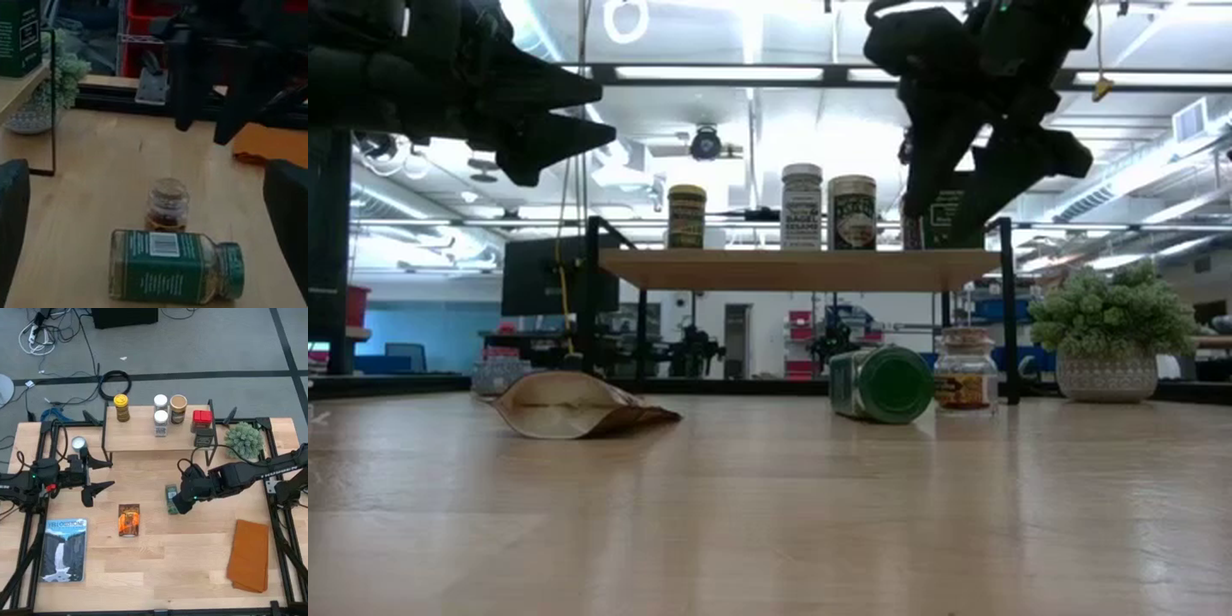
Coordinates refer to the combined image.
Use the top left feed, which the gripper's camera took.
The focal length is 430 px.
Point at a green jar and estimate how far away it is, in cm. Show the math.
Pixel: (176, 267)
Opposite edges: (108, 264), (243, 271)
Size in pixels = √((243 - 108)² + (271 - 264)²) = 135 px
Real size ≈ 10.6 cm
Depth = focal length · real size / size in pixels = 430 · 10.6 / 135 = 33.8 cm
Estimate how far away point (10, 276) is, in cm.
9.2
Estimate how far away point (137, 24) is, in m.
2.011
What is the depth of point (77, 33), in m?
3.414
